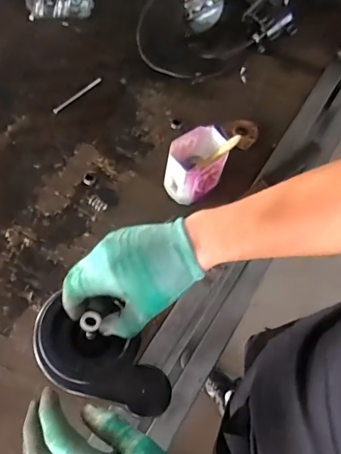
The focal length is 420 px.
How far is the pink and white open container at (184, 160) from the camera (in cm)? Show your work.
Endpoints: (195, 127), (195, 203)
True size ≈ 13.0 cm
Size in the image = 203 − 127 = 76 px
Depth = focal length × true size ÷ size in the image = 420 × 13.0 ÷ 76 = 71.8 cm
